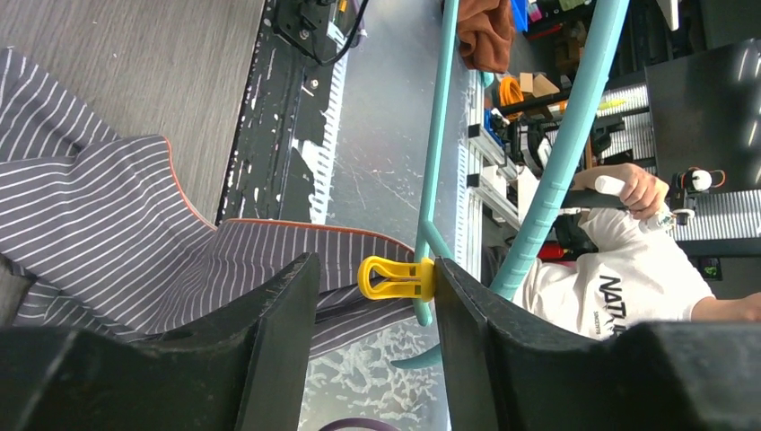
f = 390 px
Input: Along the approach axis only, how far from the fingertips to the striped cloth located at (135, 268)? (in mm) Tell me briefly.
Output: 66 millimetres ahead.
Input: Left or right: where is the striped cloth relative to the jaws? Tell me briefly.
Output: Left, as far as I can tell.
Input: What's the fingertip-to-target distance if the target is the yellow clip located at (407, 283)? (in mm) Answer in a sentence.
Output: It measures 15 millimetres.
